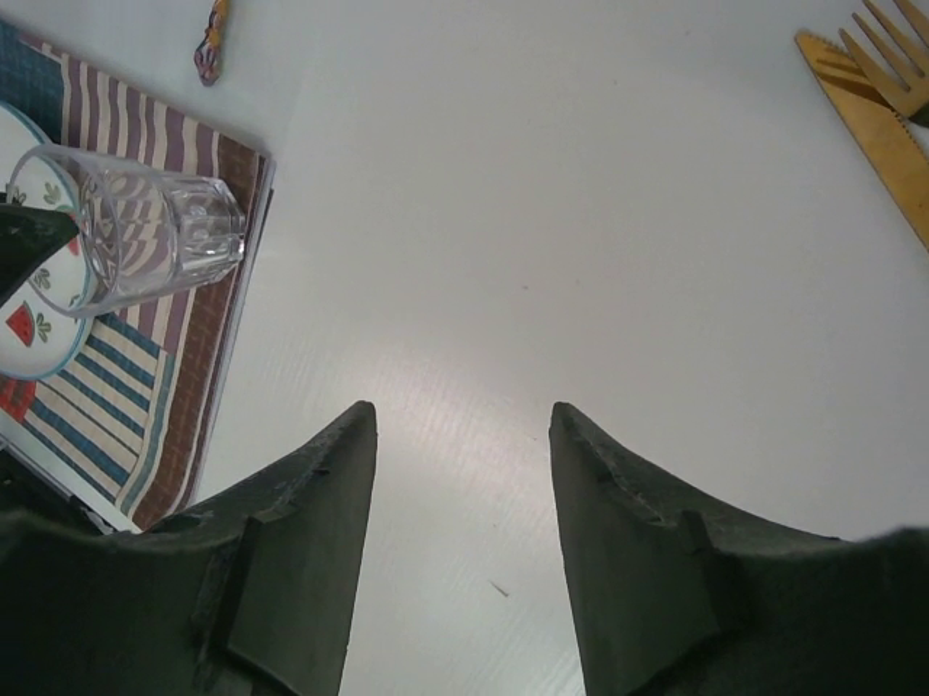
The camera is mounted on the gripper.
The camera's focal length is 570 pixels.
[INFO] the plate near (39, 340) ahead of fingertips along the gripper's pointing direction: 0.198m
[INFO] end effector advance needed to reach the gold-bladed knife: 0.117m
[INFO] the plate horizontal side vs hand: left
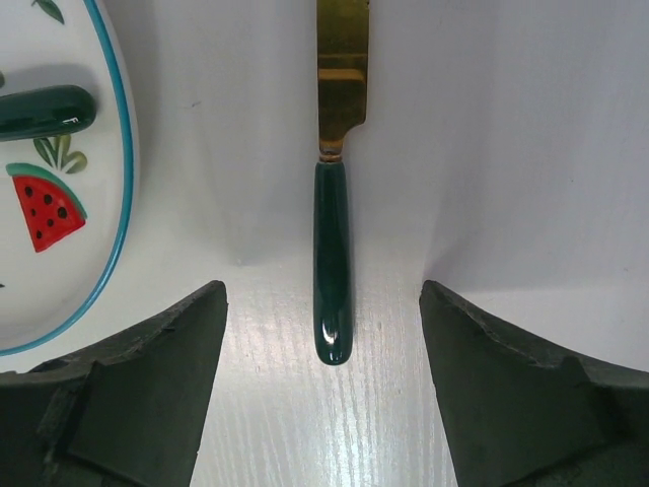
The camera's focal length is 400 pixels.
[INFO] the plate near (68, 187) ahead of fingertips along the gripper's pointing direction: 0.031m
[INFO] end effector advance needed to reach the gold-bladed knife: 0.049m
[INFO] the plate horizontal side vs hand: left
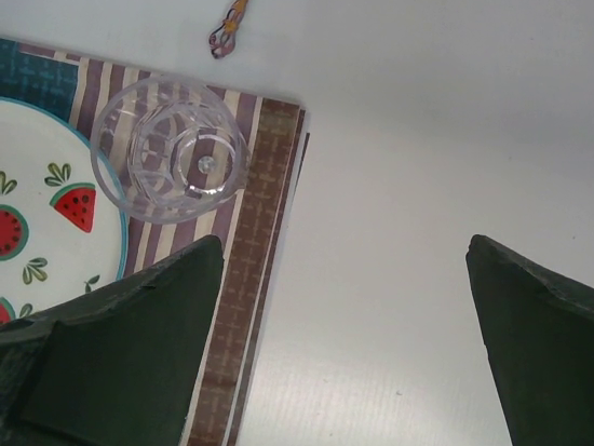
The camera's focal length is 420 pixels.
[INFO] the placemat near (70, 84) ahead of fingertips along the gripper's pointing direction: 0.187m
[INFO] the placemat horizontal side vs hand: left
